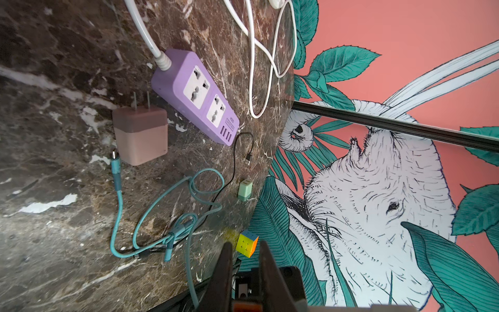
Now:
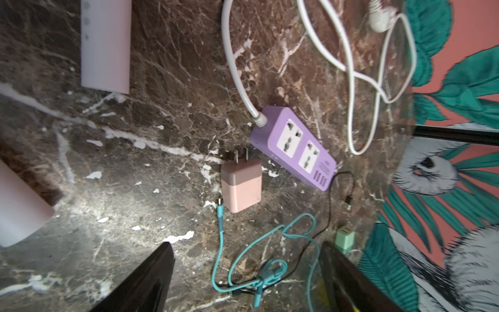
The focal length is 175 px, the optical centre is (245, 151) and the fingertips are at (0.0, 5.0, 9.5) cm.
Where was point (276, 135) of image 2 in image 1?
[182, 81]
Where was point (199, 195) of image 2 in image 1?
[82, 147]
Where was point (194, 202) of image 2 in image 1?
[74, 157]
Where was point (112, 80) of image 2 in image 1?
out of view
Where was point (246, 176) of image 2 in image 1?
[147, 122]
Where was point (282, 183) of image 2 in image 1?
[191, 138]
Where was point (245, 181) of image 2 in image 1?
[146, 129]
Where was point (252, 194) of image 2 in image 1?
[157, 145]
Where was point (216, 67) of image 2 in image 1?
out of view
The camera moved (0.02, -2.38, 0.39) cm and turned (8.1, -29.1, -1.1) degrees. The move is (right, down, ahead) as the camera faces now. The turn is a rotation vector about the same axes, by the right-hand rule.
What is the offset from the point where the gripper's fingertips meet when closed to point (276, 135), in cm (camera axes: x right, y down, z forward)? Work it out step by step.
In image 1: (182, 81)
Lens distortion: small, but non-square pixels can throw off triangulation
Depth by eye ≈ 18.8 cm
Right of the camera = (x - centre x) · depth / focal length = (276 - 245) · 18.8 / 175 = 3.3 cm
Down from the camera = (y - centre y) · depth / focal length = (135 - 151) · 18.8 / 175 = -1.7 cm
From the fingertips = (right, down, depth) - fingertips = (3.3, -1.7, 18.8) - (0.0, 5.0, 9.5) = (3.3, -6.7, 9.3) cm
Between the fingers? no
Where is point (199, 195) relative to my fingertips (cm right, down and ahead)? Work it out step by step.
In image 1: (82, 147)
Lens distortion: small, but non-square pixels can throw off triangulation
Depth by eye ≈ 18.3 cm
Right of the camera ≈ -4.7 cm
Down from the camera ≈ 4.3 cm
From the fingertips = (right, down, depth) - fingertips = (-4.7, 4.3, 18.3) - (0.0, 5.0, 9.5) = (-4.7, -0.7, 8.8) cm
Between the fingers? no
